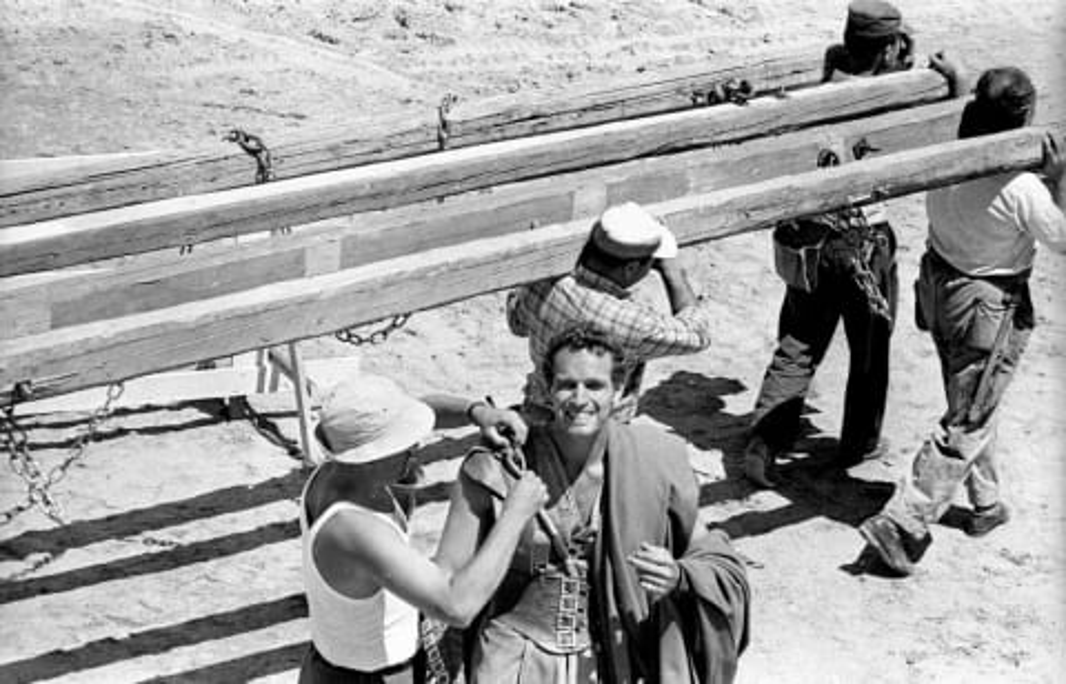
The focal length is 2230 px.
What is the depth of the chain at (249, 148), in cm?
772.7
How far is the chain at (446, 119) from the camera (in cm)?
813.3
